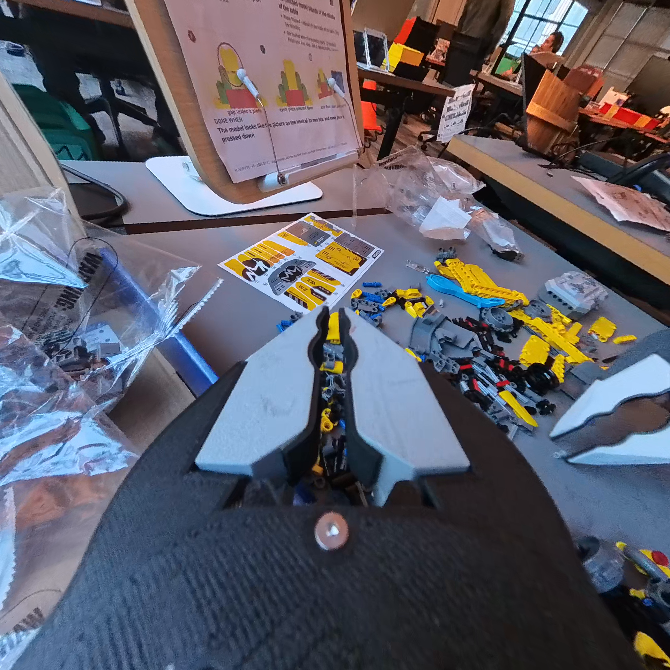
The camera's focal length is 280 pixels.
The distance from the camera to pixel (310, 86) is 34.2 centimeters.
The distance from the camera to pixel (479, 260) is 46.3 centimeters.
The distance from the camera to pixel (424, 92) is 187.3 centimeters.
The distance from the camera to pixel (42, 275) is 14.0 centimeters.
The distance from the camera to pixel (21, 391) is 12.9 centimeters.
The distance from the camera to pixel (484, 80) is 266.1 centimeters.
